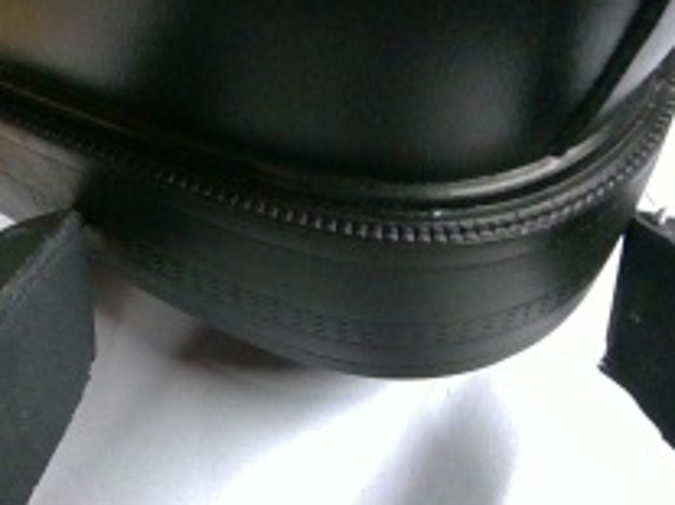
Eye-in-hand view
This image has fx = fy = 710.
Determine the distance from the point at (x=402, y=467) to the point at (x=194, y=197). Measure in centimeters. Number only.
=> 7.2
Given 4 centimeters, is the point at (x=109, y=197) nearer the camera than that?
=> no
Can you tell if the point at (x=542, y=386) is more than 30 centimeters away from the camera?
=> no
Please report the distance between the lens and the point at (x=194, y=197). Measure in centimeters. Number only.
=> 7.6
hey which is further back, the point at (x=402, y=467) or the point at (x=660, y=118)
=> point at (x=402, y=467)
